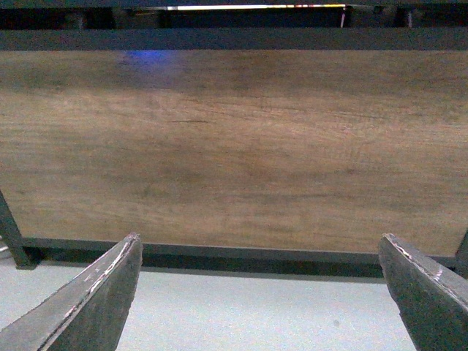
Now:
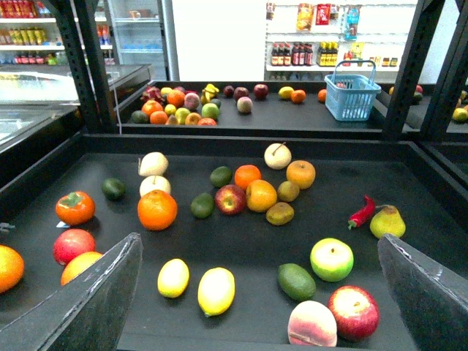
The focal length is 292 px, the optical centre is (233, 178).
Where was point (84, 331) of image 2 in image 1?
on the gripper
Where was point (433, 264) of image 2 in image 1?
on the gripper
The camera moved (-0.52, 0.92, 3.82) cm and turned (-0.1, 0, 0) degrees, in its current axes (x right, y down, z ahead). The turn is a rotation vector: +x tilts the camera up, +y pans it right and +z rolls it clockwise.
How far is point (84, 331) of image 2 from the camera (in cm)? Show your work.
Match in image 1: it moves with the camera, so can't triangulate
Estimated depth ≈ 6.9 cm
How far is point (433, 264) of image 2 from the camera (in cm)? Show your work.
Match in image 1: it moves with the camera, so can't triangulate
Estimated depth ≈ 8.1 cm
